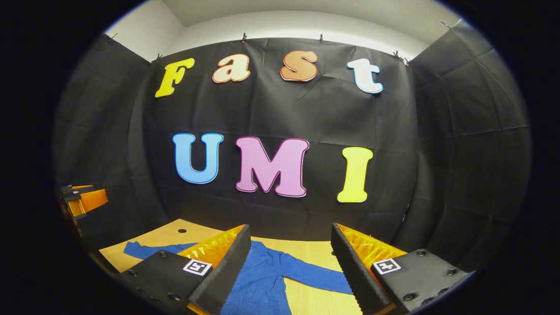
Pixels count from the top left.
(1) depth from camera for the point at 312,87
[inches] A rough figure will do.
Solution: 29 in
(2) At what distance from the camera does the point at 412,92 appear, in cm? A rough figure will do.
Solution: 67 cm
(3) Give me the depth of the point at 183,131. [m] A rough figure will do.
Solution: 0.82 m
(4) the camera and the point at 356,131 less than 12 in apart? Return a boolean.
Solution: False
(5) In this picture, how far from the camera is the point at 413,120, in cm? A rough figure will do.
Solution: 68 cm
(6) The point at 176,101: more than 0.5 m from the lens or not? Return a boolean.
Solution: True
